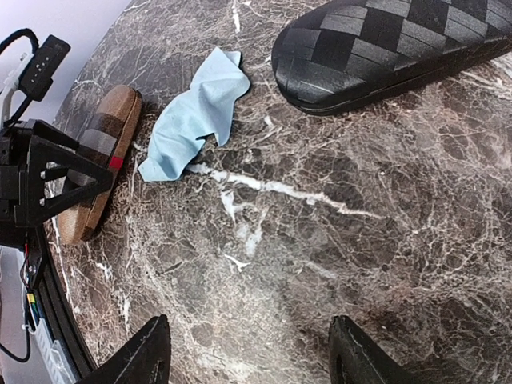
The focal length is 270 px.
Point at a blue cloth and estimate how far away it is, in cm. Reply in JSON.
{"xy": [200, 112], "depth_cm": 16.5}
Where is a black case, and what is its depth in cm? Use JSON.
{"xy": [353, 54], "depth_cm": 11.0}
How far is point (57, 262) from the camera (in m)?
0.270
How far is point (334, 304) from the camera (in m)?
0.119
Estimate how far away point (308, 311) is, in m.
0.124
